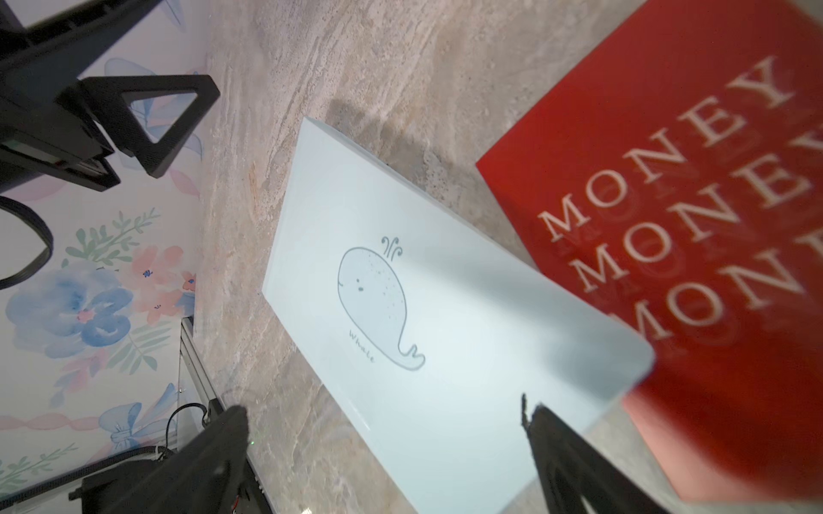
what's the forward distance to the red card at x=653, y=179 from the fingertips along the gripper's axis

Approximately 1.6 in.

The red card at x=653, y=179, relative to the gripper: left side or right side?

Easy: right.

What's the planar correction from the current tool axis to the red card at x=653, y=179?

It's 3.5 in right and 2.6 in up in the gripper's frame.

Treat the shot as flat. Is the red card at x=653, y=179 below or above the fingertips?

In the shot, the red card at x=653, y=179 is above the fingertips.

